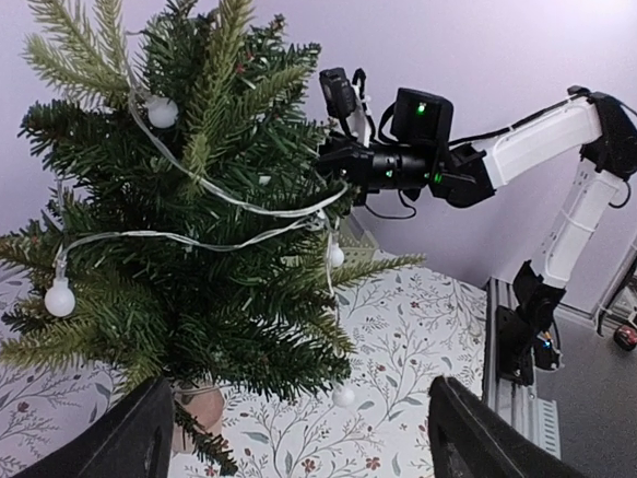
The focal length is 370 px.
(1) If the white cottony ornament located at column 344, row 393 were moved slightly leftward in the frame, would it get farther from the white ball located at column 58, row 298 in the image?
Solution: no
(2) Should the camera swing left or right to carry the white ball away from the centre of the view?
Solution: right
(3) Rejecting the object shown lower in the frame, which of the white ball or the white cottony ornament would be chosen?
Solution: the white ball
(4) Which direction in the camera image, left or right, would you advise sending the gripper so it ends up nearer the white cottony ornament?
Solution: right
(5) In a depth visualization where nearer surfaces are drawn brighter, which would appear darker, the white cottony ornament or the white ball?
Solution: the white cottony ornament
